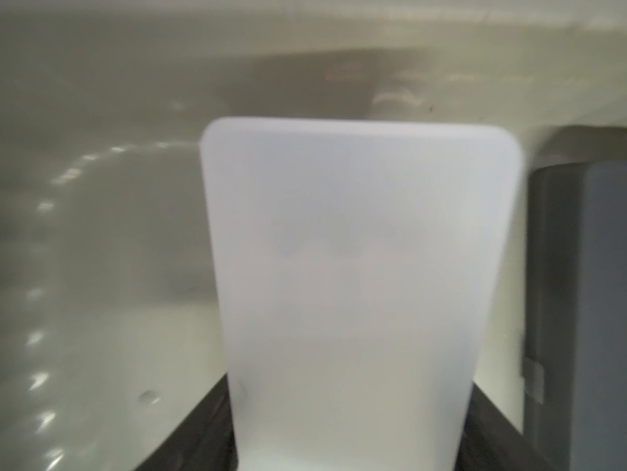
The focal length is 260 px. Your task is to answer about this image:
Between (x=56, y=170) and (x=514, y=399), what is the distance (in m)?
0.24

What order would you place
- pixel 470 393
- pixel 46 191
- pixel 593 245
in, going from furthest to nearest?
pixel 46 191, pixel 593 245, pixel 470 393

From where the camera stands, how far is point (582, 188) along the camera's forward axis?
9.8 centimetres

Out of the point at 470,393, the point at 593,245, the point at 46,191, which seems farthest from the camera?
the point at 46,191

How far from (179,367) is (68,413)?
5.3cm

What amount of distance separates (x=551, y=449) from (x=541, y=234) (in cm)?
9.6

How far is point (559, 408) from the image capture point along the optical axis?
0.367 ft

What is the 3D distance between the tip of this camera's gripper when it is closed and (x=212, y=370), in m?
0.07

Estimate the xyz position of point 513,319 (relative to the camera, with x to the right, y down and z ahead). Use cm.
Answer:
(10.6, 4.1, 13.1)

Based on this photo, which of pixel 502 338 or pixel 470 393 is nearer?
pixel 470 393

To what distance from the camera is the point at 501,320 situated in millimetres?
131

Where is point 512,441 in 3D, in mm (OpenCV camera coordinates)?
(49, 47, 61)

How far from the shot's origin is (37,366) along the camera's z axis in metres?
0.13

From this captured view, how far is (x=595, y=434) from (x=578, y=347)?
4.0 centimetres

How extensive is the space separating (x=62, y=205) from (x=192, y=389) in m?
0.09

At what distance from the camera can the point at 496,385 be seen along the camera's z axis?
13.5cm

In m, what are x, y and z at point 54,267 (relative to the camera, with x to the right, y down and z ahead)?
(-0.111, 0.013, 0.125)

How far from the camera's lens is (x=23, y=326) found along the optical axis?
0.421ft

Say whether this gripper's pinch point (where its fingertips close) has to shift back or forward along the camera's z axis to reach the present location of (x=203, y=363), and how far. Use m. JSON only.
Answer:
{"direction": "forward", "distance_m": 0.036}

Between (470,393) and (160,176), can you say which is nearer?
(470,393)

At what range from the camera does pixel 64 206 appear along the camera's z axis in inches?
4.78

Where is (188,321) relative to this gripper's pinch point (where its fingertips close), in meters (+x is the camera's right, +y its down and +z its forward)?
(-0.066, -0.012, 0.033)

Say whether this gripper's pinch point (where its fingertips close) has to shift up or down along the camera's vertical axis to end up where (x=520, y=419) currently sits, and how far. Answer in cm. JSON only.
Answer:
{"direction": "down", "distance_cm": 4.6}

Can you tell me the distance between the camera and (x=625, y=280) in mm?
101

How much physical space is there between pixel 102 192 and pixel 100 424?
0.10 meters

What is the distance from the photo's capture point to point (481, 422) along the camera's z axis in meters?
0.07
